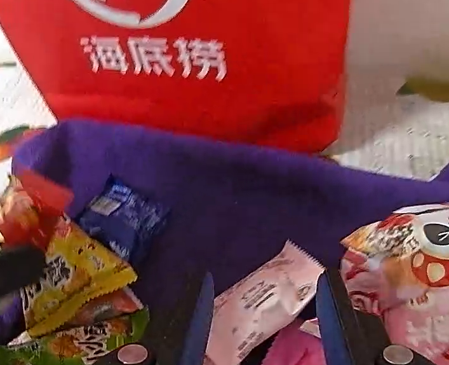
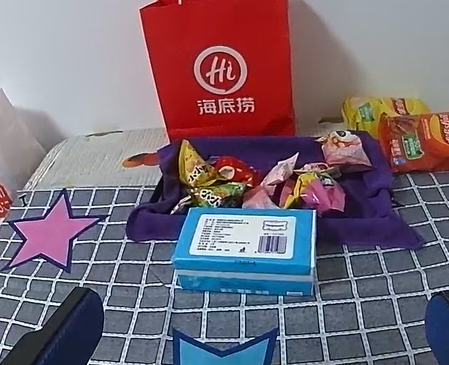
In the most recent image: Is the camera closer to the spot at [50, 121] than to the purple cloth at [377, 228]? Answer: nope
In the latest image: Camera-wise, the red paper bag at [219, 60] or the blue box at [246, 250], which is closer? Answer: The blue box is the nearer one.
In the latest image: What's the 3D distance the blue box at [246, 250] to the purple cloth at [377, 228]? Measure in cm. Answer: Roughly 16.8 cm in a straight line.
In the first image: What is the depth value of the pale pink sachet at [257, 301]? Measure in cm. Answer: Looks like 18.8 cm.
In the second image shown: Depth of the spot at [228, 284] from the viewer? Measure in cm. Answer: Maybe 43.0 cm.
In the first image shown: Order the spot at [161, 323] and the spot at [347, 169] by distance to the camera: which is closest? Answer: The spot at [161, 323] is nearer the lens.
